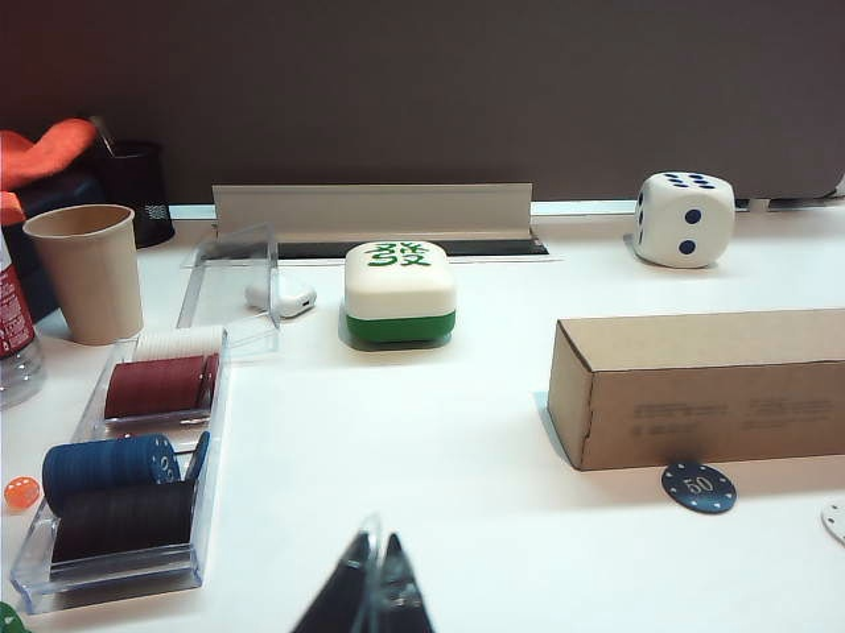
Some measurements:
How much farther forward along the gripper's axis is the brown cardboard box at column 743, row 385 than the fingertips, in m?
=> ~0.210 m
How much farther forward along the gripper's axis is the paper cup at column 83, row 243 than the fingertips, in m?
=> ~0.333 m
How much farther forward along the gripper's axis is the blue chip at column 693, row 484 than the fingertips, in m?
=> ~0.185 m
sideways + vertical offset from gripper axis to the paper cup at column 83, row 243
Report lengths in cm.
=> left by 24.2 cm; down by 8.1 cm
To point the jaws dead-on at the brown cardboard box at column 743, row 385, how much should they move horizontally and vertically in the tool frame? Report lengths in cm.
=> right by 17.8 cm; down by 11.4 cm
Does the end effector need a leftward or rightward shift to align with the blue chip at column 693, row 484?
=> right
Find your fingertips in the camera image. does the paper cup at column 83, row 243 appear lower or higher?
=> higher
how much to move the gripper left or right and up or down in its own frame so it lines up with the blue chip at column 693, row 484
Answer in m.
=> right by 0.152 m; down by 0.164 m
